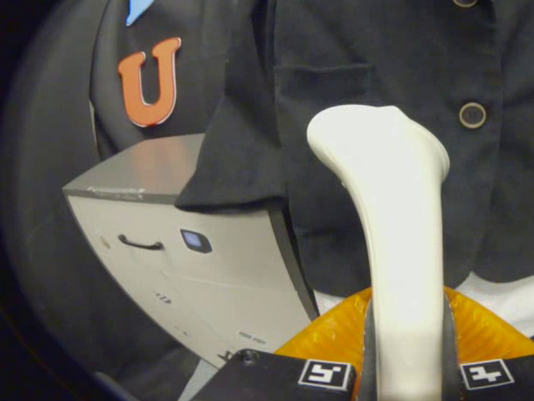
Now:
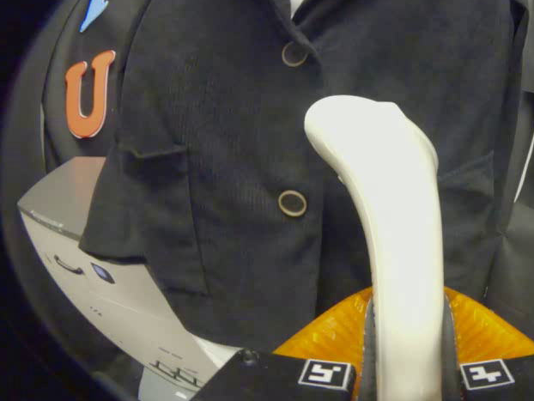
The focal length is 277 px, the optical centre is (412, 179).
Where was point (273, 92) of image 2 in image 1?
[468, 18]
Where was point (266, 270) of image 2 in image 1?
[453, 184]
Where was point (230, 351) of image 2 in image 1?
hidden
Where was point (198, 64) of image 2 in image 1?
out of view
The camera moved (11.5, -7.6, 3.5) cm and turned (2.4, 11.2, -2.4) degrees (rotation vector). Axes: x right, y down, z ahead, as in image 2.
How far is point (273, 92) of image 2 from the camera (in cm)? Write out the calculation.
Same point in image 1: (468, 18)
Lens distortion: too large to triangulate
Depth: about 17.2 cm
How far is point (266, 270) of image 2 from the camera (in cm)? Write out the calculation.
Same point in image 1: (453, 184)
Lens distortion: too large to triangulate
Depth: about 20.3 cm
